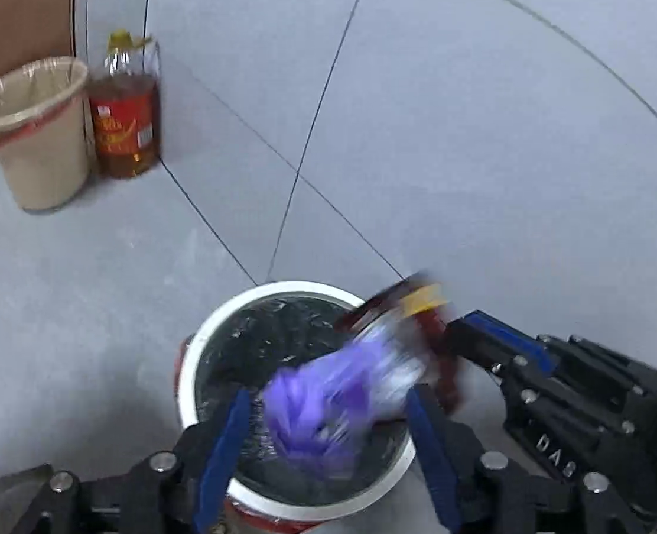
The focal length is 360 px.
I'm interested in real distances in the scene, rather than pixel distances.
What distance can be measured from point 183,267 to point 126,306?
0.455 feet

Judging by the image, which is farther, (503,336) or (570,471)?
(503,336)

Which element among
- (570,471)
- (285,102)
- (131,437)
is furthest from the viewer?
(131,437)

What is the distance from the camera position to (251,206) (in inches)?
23.12

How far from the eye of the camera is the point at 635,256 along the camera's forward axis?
202mm

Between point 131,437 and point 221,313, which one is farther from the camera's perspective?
point 131,437

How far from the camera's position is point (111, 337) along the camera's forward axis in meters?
0.55

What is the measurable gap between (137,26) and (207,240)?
53.7 cm

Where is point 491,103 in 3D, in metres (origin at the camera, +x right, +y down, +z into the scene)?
(0.128, -0.132, 0.246)

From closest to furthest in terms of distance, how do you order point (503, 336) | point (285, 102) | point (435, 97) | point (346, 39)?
point (503, 336), point (435, 97), point (346, 39), point (285, 102)

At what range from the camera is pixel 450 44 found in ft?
0.81

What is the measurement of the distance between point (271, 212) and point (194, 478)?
502mm

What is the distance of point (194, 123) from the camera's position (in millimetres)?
621

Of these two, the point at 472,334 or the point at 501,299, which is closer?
the point at 472,334

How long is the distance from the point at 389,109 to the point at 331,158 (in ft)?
0.34

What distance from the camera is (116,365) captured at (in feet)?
1.73

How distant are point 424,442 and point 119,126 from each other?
0.81 m

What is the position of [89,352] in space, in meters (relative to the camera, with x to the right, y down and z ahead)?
(-0.418, 0.141, 0.521)

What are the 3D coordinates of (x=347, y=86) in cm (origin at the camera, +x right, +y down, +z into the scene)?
(1.9, -18.6, 34.2)

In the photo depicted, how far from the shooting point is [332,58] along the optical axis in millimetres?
337

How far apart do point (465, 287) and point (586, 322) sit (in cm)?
12.9

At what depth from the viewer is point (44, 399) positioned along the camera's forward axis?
1.449ft

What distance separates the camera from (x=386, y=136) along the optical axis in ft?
1.11
